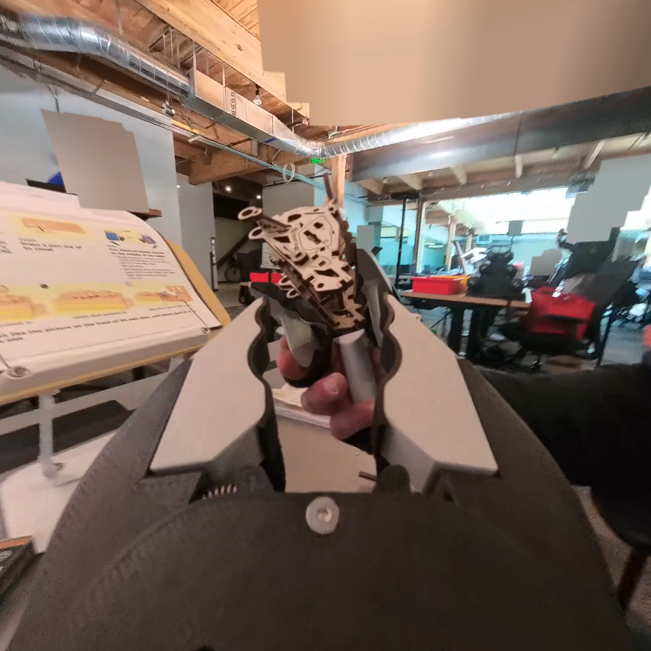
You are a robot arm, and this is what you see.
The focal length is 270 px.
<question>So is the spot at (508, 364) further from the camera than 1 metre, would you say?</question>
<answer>Yes</answer>
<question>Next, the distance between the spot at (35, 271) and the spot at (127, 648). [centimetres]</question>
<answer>About 43.0 centimetres</answer>
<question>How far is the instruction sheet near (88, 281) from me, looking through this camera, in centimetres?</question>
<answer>About 34.9 centimetres</answer>
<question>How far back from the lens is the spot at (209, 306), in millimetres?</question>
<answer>About 463 millimetres</answer>
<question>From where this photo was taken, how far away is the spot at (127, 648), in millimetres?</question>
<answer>About 36 millimetres</answer>
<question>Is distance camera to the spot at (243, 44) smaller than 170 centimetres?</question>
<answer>No</answer>
